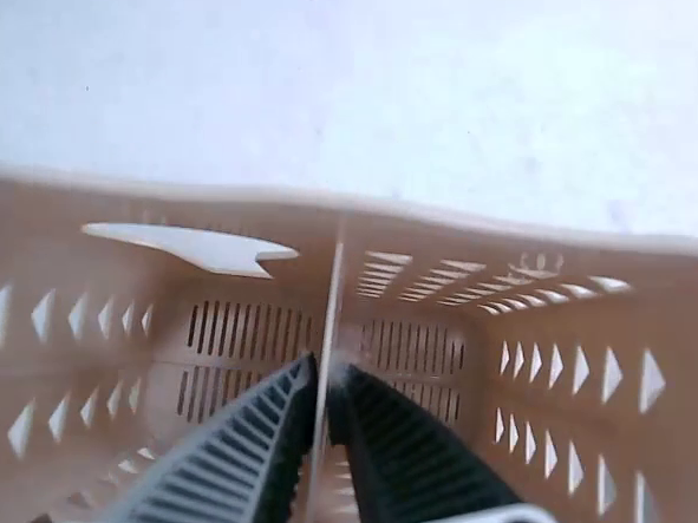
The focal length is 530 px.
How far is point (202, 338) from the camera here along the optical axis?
8.45 inches

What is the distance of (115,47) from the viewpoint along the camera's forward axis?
0.250 metres

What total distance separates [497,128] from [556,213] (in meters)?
0.048

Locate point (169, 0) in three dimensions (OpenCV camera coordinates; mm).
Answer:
(-84, -123, 252)

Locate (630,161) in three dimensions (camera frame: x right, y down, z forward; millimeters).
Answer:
(131, -47, 247)

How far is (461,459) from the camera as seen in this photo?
0.089m

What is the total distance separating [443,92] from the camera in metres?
0.249

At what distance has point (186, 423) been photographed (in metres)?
0.211

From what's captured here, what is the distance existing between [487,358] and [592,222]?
0.085m

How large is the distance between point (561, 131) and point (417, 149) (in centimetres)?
6.8

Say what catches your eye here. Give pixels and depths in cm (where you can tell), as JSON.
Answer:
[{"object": "white table", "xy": [332, 69], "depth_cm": 24.9}, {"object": "perforated beige basket", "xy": [84, 328]}, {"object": "single wooden chopstick", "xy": [333, 293]}]

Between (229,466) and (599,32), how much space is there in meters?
0.256

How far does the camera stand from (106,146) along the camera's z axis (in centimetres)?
24.7

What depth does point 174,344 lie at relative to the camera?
0.214 metres

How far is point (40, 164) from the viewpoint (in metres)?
0.246
